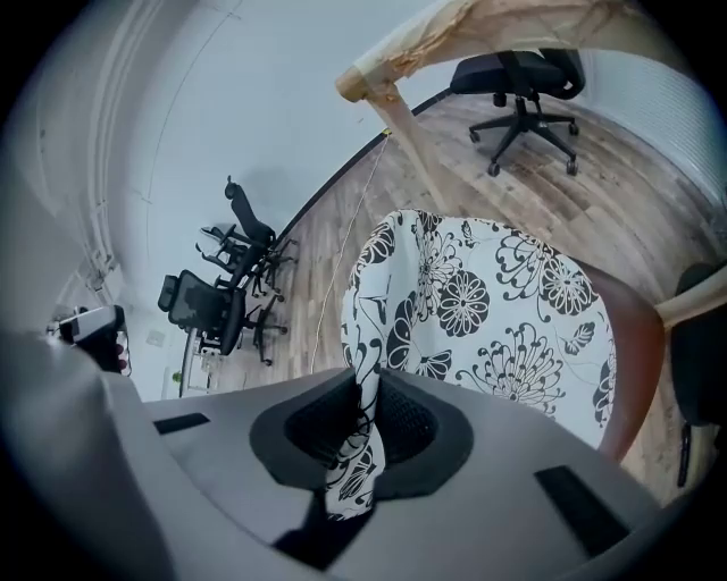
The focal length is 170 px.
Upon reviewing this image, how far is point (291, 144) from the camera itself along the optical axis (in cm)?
144.9

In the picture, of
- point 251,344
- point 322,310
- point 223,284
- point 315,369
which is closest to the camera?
point 315,369

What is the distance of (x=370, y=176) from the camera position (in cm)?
140.5

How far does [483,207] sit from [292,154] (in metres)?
1.94

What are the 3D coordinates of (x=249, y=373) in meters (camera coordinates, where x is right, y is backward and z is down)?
(-1.367, -1.655, 1.039)

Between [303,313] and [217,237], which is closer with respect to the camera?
[303,313]

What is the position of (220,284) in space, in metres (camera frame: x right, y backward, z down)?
(-1.445, -1.415, -0.009)

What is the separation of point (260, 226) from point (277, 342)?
1.19 metres

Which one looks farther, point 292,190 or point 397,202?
point 292,190

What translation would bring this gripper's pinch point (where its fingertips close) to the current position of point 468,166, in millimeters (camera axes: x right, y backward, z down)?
(584, -668, -726)

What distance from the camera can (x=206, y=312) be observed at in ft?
4.18

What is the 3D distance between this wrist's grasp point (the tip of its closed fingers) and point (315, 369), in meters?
1.06

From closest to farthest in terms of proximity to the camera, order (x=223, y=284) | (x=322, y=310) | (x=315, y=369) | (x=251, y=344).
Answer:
(x=315, y=369) < (x=322, y=310) < (x=223, y=284) < (x=251, y=344)

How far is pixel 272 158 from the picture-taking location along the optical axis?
1.51 metres

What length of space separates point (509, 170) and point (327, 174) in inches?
72.72

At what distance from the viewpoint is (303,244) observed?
1.80 metres

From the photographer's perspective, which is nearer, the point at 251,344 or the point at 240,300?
the point at 240,300

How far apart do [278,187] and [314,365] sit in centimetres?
202.3

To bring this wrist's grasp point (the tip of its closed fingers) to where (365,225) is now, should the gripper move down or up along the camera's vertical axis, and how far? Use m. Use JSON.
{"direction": "up", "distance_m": 0.474}

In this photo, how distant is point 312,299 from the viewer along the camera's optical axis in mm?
1273

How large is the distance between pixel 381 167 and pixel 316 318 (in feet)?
4.53

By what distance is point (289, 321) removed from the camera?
141.3cm

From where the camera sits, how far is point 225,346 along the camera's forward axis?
3.593 feet

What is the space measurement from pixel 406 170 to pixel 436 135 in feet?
1.41

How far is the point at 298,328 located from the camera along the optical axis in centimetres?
127.8

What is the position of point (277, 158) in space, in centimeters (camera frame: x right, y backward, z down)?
(-98.1, -152.8, -140.7)

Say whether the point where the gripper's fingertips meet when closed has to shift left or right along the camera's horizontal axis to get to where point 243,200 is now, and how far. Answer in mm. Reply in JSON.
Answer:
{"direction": "left", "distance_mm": 1269}
